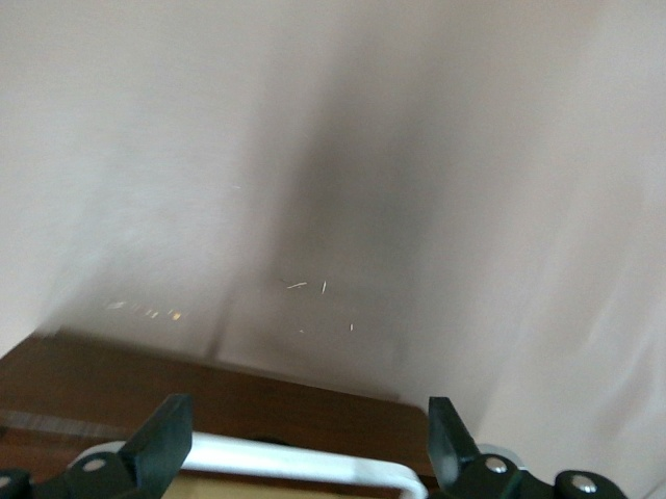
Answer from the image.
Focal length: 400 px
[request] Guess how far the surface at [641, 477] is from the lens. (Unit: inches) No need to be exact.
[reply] Around 20 inches.
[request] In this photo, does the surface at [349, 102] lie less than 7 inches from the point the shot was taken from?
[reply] no
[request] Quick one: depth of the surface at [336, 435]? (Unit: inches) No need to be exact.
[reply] Somewhere near 12 inches.
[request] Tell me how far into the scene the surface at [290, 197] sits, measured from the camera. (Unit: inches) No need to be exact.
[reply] Roughly 13 inches from the viewpoint.
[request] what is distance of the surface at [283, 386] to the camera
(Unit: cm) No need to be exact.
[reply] I'd estimate 35 centimetres.
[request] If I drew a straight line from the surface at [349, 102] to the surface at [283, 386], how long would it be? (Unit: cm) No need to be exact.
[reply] About 25 centimetres, straight-line.
